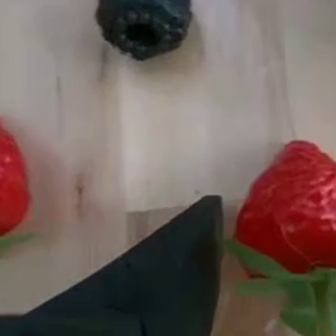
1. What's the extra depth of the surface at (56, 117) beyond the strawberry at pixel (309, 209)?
0.044 m
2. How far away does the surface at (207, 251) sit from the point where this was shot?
0.090 m
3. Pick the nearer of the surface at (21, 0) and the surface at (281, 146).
The surface at (281, 146)
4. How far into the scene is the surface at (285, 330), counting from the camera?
0.113 m
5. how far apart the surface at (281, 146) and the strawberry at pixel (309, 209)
0.033 m
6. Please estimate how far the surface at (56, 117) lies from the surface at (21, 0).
0.036 m
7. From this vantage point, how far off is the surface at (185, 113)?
0.127 m
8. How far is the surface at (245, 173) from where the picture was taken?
0.121 m
